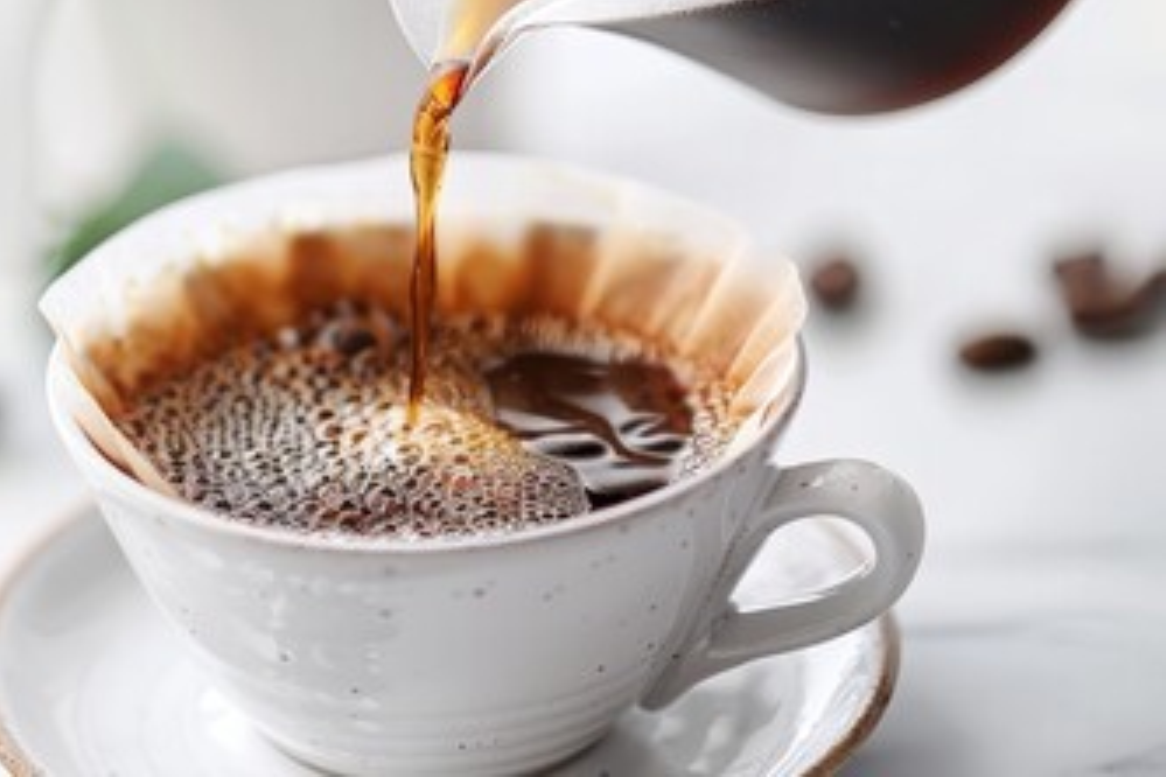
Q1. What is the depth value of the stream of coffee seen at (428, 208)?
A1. 57.3cm

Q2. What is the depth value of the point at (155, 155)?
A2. 66.4cm

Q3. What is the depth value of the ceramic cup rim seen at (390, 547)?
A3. 51.2cm

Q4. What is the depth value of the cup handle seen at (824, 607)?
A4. 54.6cm

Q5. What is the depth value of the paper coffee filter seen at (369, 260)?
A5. 60.8cm

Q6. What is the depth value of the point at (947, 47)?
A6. 53.9cm

